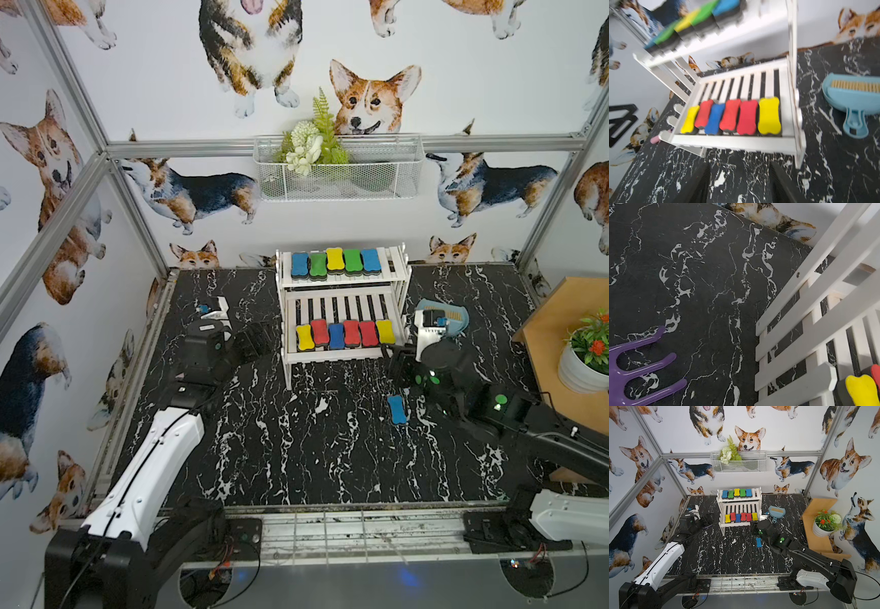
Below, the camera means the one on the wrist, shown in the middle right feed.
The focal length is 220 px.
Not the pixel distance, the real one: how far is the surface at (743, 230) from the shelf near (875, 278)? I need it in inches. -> 14.3 in
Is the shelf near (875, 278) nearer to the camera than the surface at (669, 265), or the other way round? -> I'd say the shelf near (875, 278).
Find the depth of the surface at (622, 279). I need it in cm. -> Its depth is about 33.9 cm.
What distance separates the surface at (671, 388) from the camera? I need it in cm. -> I'd estimate 28.3 cm.
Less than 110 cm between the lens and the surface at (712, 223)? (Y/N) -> Y
